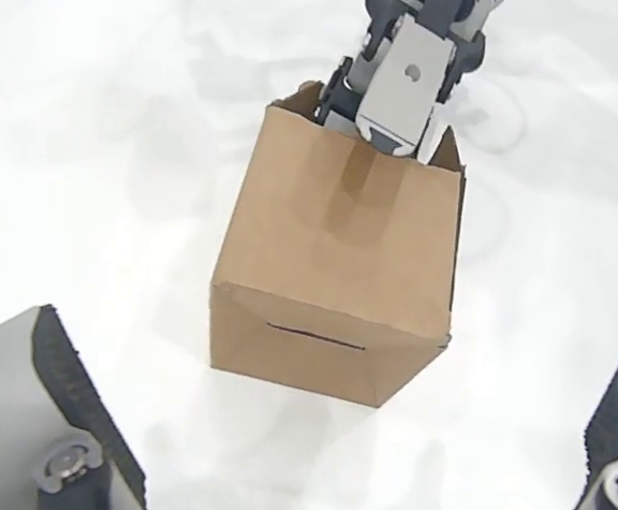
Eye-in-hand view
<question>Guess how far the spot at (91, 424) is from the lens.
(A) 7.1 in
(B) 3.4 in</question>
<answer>(B) 3.4 in</answer>
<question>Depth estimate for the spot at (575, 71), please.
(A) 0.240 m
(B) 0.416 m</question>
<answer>(B) 0.416 m</answer>
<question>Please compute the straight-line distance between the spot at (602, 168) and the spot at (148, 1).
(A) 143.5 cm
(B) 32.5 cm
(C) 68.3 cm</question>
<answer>(B) 32.5 cm</answer>
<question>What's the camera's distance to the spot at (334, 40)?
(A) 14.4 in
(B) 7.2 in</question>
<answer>(A) 14.4 in</answer>
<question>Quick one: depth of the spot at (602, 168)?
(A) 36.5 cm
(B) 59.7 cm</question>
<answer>(A) 36.5 cm</answer>
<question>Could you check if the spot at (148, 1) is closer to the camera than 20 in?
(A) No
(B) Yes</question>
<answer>(B) Yes</answer>
